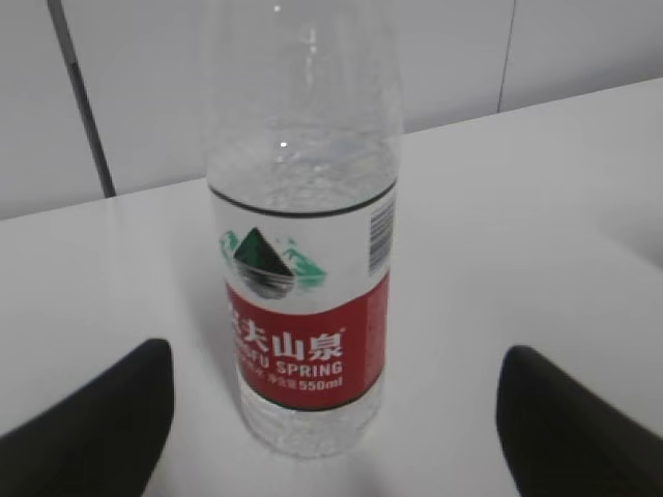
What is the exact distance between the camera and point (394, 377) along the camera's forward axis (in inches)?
9.48

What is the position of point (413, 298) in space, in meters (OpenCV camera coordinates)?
(0.047, 0.038, 0.288)

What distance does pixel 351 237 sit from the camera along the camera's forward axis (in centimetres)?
14.8

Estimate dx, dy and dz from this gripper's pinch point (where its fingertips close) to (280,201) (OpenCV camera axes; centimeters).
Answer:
(-1.7, -4.0, 2.1)

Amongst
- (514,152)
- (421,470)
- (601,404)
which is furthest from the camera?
(514,152)

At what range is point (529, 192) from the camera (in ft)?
1.278

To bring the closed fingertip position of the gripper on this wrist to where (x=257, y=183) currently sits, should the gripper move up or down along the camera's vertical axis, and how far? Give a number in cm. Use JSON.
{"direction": "up", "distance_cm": 4.5}

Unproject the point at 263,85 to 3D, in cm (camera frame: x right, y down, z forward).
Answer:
(-5.5, -11.8, 41.3)

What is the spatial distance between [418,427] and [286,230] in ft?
0.401

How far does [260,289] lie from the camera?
159 mm

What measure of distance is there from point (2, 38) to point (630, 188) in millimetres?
449

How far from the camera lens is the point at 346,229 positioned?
14.6 cm

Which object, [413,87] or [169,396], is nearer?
[169,396]

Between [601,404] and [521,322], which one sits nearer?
[601,404]

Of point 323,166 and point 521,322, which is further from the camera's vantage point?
point 521,322

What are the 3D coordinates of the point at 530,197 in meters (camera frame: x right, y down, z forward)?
(0.149, -0.026, 0.383)

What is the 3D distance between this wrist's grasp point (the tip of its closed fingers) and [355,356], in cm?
5.9

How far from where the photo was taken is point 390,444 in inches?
8.31

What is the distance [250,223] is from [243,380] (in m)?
0.079

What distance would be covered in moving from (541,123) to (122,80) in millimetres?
380

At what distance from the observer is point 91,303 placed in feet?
0.945

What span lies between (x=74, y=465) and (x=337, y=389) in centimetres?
11.6

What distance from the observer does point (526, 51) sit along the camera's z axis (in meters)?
0.511

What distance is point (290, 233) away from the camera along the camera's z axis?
144mm

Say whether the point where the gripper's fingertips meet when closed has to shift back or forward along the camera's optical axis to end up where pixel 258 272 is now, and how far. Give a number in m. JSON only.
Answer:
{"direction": "forward", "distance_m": 0.036}

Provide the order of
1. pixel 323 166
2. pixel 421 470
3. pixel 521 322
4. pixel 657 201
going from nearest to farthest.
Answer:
pixel 323 166 → pixel 421 470 → pixel 521 322 → pixel 657 201

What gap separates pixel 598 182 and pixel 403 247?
0.182 m
